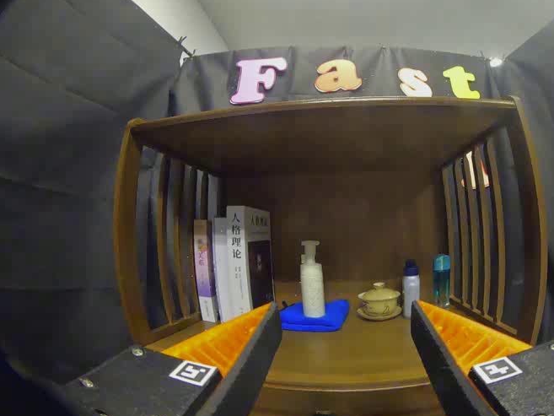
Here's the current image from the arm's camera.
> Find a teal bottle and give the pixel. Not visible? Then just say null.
(441, 279)
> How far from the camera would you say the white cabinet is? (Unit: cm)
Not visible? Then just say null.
null
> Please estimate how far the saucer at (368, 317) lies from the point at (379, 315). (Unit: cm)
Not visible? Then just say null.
2.2 cm
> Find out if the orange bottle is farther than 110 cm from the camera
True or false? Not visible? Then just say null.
null
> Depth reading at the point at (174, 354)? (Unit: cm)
9.4 cm
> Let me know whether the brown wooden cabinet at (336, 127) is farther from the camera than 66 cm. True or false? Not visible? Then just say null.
false
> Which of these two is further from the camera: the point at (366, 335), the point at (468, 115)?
the point at (366, 335)
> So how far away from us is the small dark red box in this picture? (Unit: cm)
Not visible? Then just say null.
null
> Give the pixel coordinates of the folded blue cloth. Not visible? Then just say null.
(316, 316)
